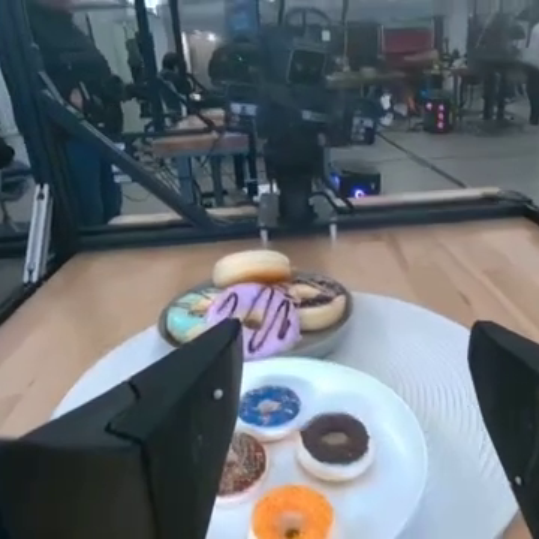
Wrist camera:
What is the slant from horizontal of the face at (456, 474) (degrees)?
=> 2
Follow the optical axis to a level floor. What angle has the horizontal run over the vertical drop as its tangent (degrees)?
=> 67
